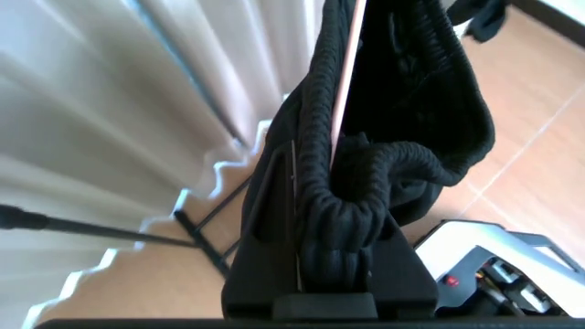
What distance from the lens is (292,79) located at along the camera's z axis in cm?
124.6

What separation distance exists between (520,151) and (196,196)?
135.4 cm

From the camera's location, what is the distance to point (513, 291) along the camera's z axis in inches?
35.17

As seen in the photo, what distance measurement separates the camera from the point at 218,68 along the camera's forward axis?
0.853m

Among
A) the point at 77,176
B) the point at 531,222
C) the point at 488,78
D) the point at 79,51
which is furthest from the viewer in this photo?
the point at 488,78

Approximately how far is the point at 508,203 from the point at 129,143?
4.334ft

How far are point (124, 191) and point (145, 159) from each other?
155 mm

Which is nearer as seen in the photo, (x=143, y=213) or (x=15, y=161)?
(x=15, y=161)

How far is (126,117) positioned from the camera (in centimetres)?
73.2

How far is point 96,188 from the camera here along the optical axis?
32.59 inches

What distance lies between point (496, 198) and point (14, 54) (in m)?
1.438

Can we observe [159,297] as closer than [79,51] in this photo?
No

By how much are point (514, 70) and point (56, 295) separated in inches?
85.13

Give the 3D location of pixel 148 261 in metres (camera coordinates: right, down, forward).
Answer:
(-0.606, 0.406, 1.256)

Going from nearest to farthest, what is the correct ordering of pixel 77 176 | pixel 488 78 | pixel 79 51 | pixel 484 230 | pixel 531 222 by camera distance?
pixel 79 51 → pixel 77 176 → pixel 484 230 → pixel 531 222 → pixel 488 78

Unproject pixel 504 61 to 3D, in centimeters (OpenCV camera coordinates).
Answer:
(95.5, -47.1, 132.7)

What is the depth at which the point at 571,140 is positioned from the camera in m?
1.181

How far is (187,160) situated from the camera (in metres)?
1.063

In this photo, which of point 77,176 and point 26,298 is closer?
point 77,176

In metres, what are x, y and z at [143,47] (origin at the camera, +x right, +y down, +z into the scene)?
(-0.310, -0.249, 0.621)

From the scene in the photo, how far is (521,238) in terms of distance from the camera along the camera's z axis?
0.872 metres

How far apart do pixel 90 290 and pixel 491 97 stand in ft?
6.251

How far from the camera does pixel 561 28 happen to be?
1.317 m
